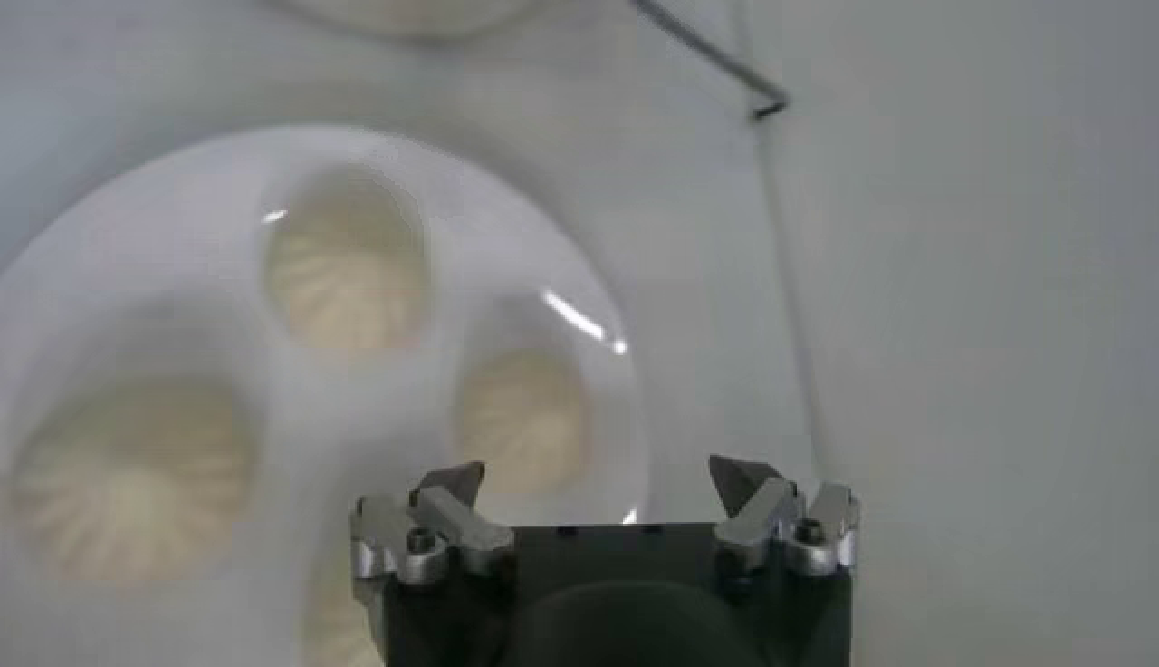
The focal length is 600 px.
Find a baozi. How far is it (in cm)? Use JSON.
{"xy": [522, 423], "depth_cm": 35.8}
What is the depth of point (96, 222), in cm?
25.2
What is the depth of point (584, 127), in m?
0.455
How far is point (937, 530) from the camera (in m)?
0.381
